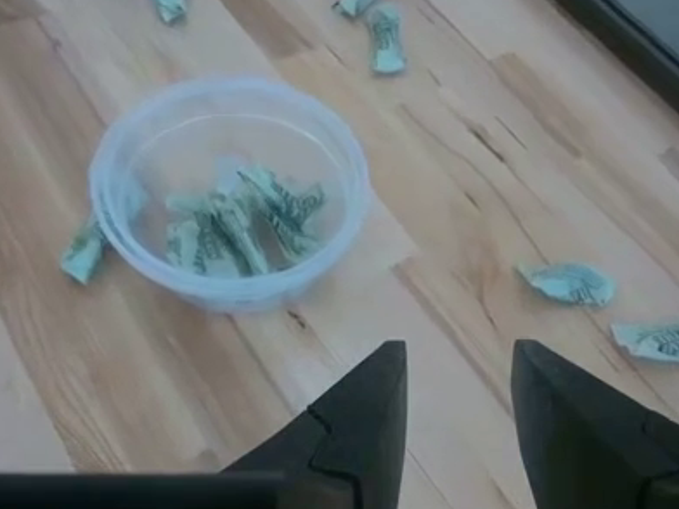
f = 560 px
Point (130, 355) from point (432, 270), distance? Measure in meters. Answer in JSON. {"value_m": 0.141}
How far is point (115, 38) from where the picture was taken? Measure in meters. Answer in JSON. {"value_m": 0.334}
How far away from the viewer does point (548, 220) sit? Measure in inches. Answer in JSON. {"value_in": 11.9}
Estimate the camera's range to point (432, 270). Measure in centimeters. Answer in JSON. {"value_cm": 27.9}
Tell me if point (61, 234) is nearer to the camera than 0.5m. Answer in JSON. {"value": true}
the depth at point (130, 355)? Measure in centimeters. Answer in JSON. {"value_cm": 24.4}
